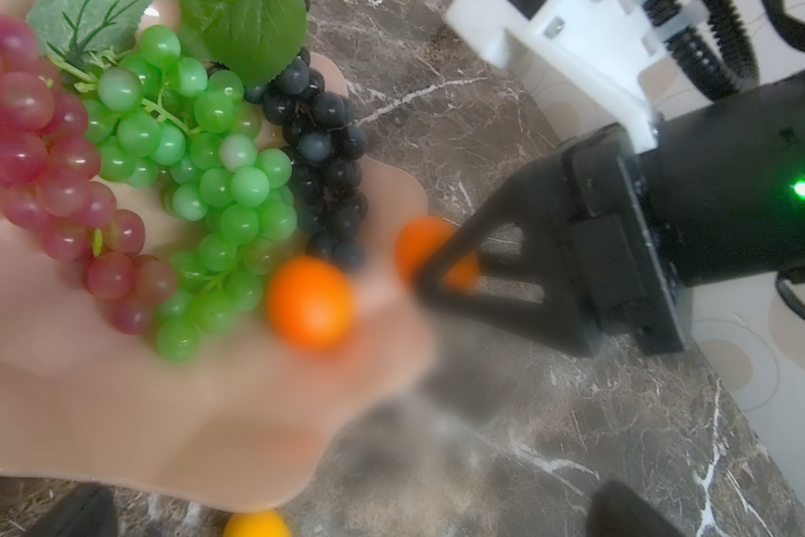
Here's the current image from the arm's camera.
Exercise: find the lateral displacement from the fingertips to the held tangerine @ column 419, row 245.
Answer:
3.6 cm to the right.
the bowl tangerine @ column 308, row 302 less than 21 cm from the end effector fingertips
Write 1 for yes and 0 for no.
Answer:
1
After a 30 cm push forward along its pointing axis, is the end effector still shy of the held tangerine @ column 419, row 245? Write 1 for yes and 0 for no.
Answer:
0
